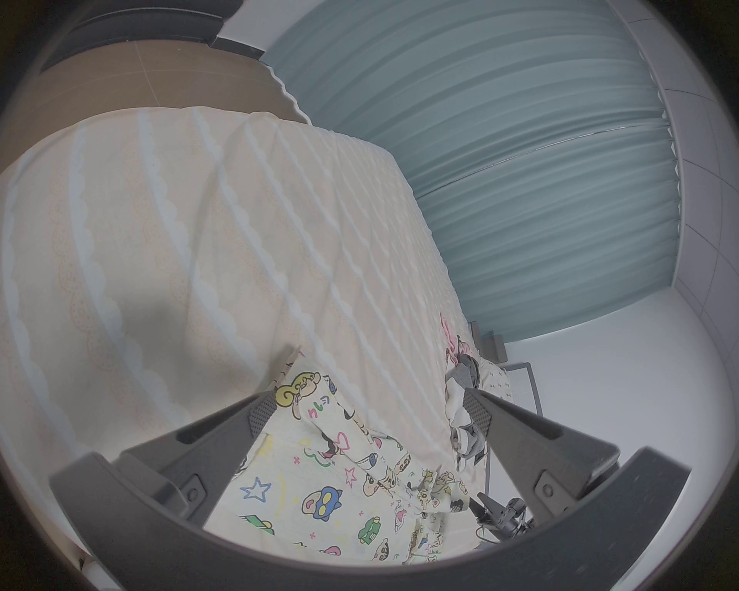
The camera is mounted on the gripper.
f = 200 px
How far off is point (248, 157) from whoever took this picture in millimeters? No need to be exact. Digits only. 205
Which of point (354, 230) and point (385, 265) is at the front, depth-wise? point (354, 230)
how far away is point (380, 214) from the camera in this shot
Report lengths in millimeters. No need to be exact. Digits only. 525
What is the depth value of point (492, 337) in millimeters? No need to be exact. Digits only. 1860
